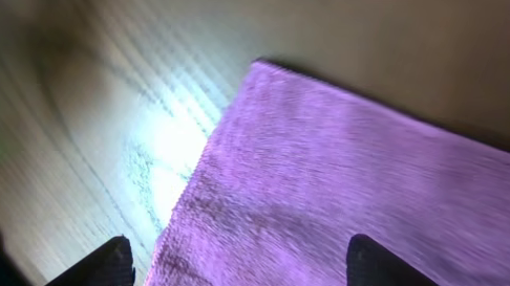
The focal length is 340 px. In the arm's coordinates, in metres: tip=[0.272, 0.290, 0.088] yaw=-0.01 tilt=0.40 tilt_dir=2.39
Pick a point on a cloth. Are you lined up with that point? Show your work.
Cloth: pixel (323, 169)
Going straight down, the gripper lands at: (289, 171)
Offset right in the image ~ 0.019 m
Offset up in the image ~ 0.003 m
Image right, in the arm's axes = (cos(yaw), sin(yaw)) = (cos(-0.01), sin(-0.01)) = (1.000, -0.010)
Image up, in the arm's axes = (-sin(yaw), cos(yaw)) = (0.010, 1.000)
Move = offset right * image right + offset up * image up = 0.019 * (1.000, -0.010) + 0.003 * (0.010, 1.000) = (0.019, 0.003) m
New position = tip + move = (0.272, 0.290) + (0.019, 0.003) = (0.291, 0.293) m
Distance to move = sqrt(0.019**2 + 0.003**2) = 0.019 m
Lined up (within 0.02 m)? 0.019 < 0.02, so yes
